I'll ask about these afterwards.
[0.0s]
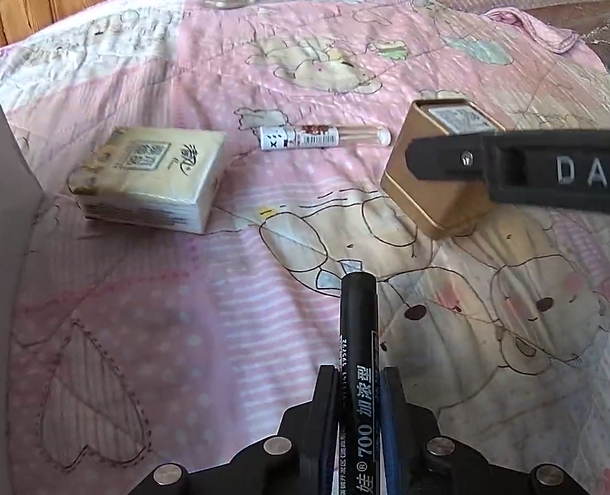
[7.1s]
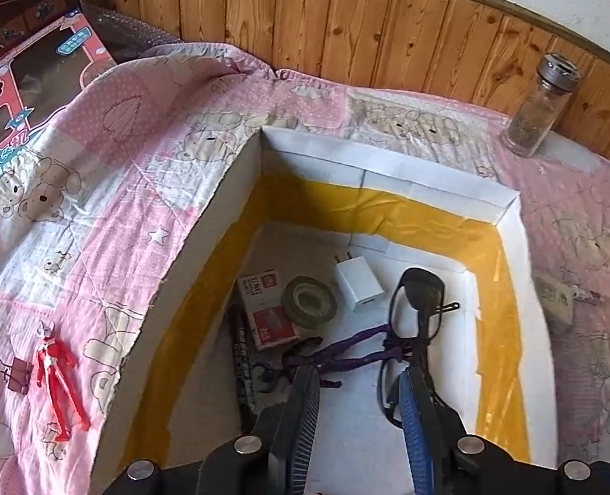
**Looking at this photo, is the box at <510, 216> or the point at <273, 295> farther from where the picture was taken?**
The point at <273, 295>.

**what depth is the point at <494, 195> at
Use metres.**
About 0.265 meters.

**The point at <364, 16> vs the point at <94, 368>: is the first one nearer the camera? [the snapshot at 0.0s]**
Nope.

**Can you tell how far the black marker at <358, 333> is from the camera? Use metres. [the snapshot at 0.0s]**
About 0.119 meters.

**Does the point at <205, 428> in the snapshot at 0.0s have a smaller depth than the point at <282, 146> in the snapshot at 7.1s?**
Yep.

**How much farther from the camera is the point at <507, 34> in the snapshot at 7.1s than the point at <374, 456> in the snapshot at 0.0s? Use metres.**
0.353 meters.

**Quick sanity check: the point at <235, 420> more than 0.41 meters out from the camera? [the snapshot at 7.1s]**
Nope.

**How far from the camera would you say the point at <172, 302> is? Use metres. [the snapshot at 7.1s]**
About 0.200 meters.

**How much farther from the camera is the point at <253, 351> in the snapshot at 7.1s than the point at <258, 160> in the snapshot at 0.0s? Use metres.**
0.073 meters.

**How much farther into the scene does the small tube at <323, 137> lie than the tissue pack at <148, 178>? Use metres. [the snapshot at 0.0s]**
About 0.051 meters.

